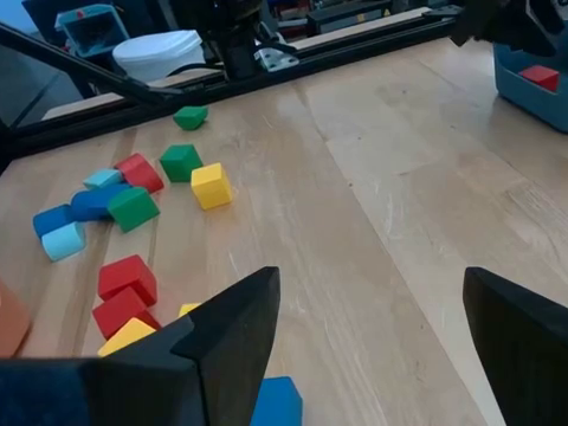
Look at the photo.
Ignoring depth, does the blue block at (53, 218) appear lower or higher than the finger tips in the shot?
higher
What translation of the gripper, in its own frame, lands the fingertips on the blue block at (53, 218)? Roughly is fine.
left by 11in, down by 3in and forward by 10in
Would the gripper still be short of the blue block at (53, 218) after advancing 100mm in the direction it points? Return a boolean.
true
